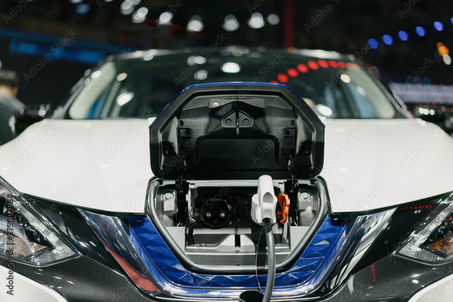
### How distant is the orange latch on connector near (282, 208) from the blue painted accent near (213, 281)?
0.25m

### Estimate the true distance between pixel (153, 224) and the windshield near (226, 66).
1.25m

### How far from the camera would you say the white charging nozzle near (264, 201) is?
1.46m

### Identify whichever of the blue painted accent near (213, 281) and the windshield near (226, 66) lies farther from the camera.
the windshield

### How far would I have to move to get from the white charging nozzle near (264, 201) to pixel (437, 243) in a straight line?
0.46m

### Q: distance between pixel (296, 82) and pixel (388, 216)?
1.25m

